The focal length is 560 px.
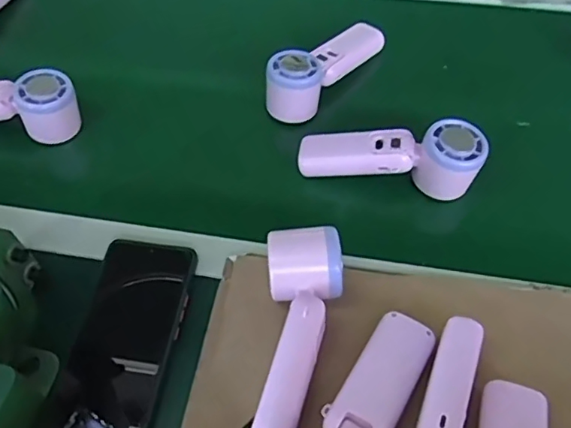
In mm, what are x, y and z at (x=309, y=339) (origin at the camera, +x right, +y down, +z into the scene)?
(17, 89, 393)

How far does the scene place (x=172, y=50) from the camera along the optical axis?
2.384 feet

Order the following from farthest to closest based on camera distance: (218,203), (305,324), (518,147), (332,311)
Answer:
(518,147)
(218,203)
(332,311)
(305,324)

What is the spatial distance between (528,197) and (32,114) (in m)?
0.903

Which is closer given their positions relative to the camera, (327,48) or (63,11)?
(327,48)

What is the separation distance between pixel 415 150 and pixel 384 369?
208mm

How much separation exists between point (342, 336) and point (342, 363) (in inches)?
0.85

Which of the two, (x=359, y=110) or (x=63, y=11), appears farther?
(x=63, y=11)

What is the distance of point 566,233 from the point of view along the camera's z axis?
4.028 feet

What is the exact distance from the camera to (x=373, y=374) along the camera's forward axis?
0.392 m

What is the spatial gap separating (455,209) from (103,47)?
49.5 cm

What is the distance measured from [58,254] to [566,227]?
1.089 metres

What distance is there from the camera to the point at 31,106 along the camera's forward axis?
0.543m

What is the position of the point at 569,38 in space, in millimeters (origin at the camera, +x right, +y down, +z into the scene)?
(339, -209, 666)

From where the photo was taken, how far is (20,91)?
54.1 cm

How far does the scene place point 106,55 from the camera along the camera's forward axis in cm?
73.0

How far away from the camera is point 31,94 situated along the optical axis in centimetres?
54.0

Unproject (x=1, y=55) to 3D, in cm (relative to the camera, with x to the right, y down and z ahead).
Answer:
(-35.9, -20.1, 70.5)

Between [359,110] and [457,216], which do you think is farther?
[359,110]

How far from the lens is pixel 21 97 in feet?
1.775

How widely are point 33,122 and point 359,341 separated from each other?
383 mm

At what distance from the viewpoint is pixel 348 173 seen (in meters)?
0.522

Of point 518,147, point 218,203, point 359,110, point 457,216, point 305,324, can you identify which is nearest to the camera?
point 305,324
